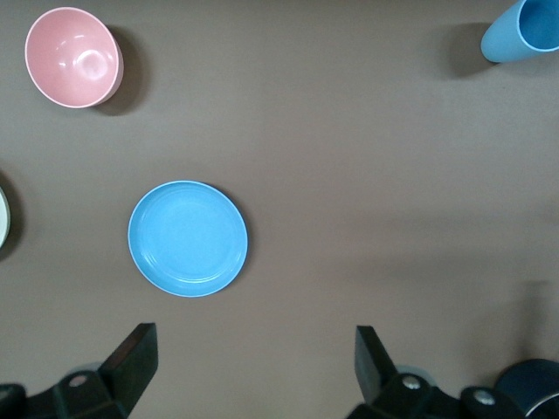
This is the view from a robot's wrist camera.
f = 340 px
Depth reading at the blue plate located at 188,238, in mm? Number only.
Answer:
576
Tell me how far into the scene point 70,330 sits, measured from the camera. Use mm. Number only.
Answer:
617
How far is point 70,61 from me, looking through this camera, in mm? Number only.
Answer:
522
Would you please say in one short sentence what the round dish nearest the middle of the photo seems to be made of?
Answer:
It seems to be made of smooth plastic.
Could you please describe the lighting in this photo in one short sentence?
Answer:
The lighting is soft and even, with gentle shadows beside the objects.
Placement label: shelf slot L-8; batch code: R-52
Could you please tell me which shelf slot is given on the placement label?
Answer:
Shelf slot L-8
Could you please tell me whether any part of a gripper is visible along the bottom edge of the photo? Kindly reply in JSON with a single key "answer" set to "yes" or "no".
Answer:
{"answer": "yes"}
